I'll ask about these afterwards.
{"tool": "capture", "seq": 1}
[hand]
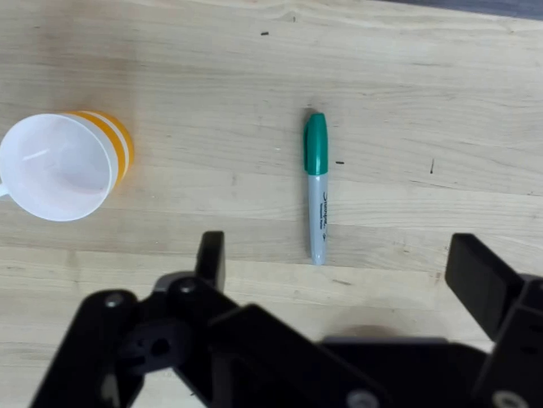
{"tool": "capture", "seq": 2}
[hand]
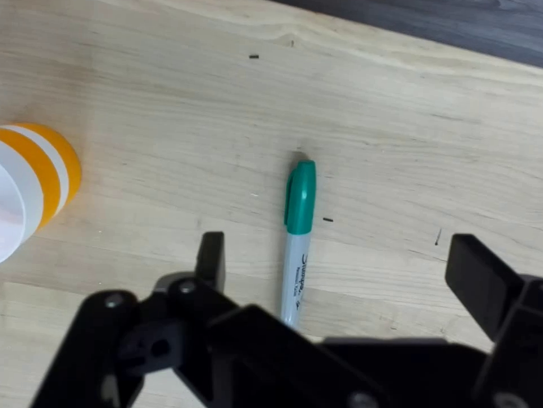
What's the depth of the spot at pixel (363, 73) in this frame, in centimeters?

The camera is 28.1 centimeters from the spot at pixel (363, 73).

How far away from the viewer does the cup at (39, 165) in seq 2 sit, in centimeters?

About 23.7 centimeters.

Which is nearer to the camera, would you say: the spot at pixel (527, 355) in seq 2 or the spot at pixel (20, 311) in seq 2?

The spot at pixel (527, 355) in seq 2 is nearer.

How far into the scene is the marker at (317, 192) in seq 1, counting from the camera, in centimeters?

Around 36.3 centimeters.

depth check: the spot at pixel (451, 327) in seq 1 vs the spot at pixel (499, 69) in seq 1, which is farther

The spot at pixel (451, 327) in seq 1 is farther.

